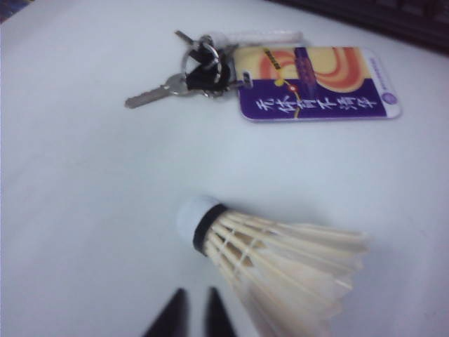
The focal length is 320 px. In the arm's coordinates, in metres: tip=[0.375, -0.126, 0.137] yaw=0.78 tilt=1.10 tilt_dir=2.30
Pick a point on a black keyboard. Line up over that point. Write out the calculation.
Black keyboard: at (419, 21)
Where the gripper would land: (194, 327)
Offset right in the image ≈ 0.147 m
Offset up in the image ≈ 0.204 m
Image right, in the arm's axes = (cos(yaw), sin(yaw)) = (cos(0.78), sin(0.78)) = (0.711, 0.703)
Image up, in the arm's axes = (-sin(yaw), cos(yaw)) = (-0.703, 0.711)
Move = offset right * image right + offset up * image up = 0.147 * (0.711, 0.703) + 0.204 * (-0.703, 0.711) = (-0.039, 0.248) m
Goal = tip + move = (0.375, -0.126) + (-0.039, 0.248) = (0.336, 0.122) m
Distance to move = sqrt((-0.039)^2 + 0.248^2) = 0.251 m
Lined up to begin with (within 0.02 m)? 0.251 >= 0.02, so no
